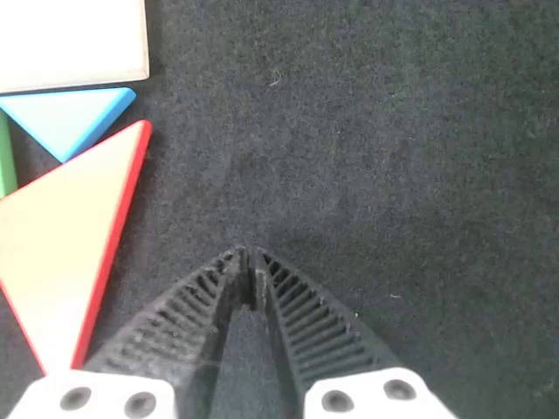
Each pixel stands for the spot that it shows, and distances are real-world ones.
Q: What is the Euclidean distance between the spot at pixel [433, 313] and the spot at pixel [428, 305]? Roughly is fine.
A: about 3 millimetres
Q: How far from the camera would you say the spot at pixel [428, 305] is? Roughly is fine.
A: about 133 millimetres
Q: How far away from the viewer does the spot at pixel [474, 212] sit? Roughly is fine.
A: about 135 millimetres
Q: What's the depth of the small blue triangle near [65, 119] in this frame? Roughly is fine.
A: about 135 millimetres
